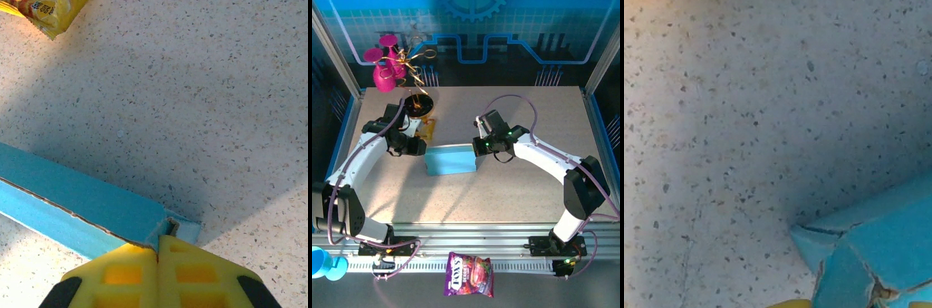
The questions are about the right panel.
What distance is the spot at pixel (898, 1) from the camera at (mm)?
233 mm
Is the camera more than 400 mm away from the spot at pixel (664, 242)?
no
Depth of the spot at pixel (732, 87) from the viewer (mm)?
226 mm
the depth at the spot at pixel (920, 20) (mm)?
235 mm
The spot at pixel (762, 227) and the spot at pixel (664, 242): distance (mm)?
48 mm
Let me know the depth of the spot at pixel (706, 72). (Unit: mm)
225 mm
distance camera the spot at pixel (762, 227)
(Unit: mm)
232 mm
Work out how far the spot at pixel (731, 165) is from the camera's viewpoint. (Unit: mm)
228 mm
